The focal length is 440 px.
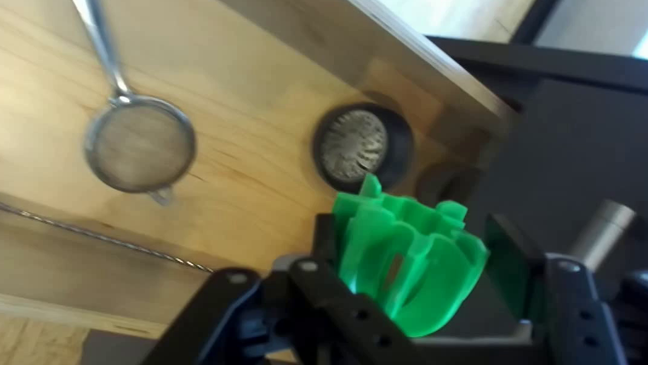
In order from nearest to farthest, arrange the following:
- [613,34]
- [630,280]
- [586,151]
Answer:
[630,280] → [586,151] → [613,34]

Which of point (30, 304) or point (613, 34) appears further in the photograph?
point (613, 34)

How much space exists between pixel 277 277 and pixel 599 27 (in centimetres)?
125.0

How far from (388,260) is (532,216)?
180 millimetres

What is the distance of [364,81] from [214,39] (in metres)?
0.136

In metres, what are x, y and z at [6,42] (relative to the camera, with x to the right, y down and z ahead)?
(-0.198, -0.087, 0.280)

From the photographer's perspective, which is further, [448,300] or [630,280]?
[448,300]

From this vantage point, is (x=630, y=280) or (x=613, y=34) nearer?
(x=630, y=280)

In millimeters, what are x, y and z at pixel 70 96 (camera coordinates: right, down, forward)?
(-173, -59, 305)

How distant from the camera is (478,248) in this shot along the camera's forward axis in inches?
6.32

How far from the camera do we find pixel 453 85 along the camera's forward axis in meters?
0.350

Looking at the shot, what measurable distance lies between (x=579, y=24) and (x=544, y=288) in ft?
4.127

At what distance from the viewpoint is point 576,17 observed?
45.01 inches

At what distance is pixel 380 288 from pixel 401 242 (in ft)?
0.069

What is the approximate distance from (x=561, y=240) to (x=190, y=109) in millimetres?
276

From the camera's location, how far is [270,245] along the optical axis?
1.379ft

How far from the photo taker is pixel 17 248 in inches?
11.66

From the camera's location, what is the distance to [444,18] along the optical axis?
1.121 m

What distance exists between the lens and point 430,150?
1.512ft

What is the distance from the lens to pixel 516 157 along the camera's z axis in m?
0.328

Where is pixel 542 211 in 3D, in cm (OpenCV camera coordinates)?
(14.6, 1.9, 29.6)

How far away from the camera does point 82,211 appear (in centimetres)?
33.5

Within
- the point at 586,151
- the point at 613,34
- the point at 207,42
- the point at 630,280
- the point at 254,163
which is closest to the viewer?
the point at 630,280
